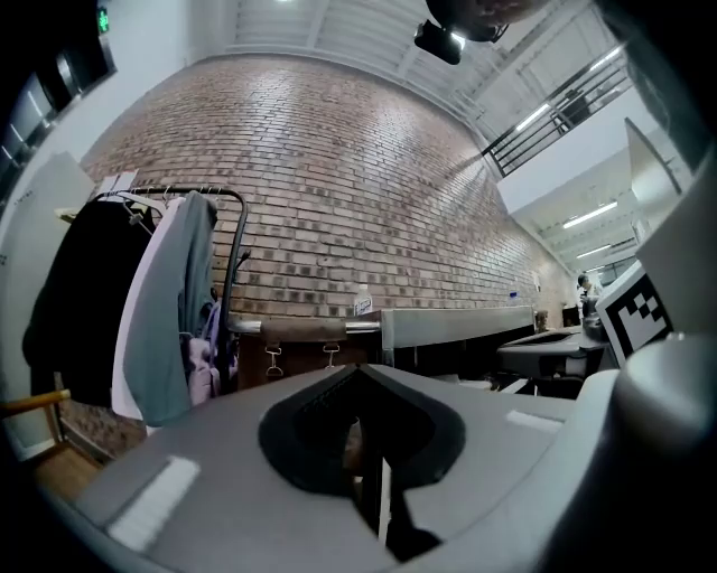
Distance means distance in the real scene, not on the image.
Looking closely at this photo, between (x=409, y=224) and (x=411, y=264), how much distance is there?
296 millimetres

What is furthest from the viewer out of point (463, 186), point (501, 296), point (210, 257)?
point (463, 186)

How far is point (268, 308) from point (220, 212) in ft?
1.837

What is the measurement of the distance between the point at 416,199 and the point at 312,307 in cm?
108.2

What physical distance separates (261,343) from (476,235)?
1826 mm

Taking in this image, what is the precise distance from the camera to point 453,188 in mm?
1467

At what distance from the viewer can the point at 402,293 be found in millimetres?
924

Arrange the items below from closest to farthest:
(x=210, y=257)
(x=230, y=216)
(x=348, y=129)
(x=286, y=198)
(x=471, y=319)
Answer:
1. (x=471, y=319)
2. (x=210, y=257)
3. (x=230, y=216)
4. (x=286, y=198)
5. (x=348, y=129)

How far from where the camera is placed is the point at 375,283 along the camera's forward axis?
0.879m

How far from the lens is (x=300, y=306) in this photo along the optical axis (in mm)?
719

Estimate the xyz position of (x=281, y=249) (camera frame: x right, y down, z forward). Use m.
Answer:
(-0.364, -0.167, 0.745)

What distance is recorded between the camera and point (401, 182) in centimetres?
116.6

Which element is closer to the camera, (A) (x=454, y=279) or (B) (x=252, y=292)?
(B) (x=252, y=292)

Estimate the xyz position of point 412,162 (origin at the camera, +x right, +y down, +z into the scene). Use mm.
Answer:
(491, -1117, 1314)

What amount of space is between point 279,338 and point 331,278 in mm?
544

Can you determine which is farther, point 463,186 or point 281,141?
point 463,186

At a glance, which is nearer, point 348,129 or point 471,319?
point 471,319

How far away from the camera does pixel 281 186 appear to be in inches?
31.91

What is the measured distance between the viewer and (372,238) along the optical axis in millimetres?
936

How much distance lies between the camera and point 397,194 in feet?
3.650

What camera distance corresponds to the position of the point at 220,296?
0.603m

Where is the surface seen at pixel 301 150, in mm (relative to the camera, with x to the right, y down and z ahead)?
(-379, -890, 916)

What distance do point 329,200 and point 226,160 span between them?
27.75 inches
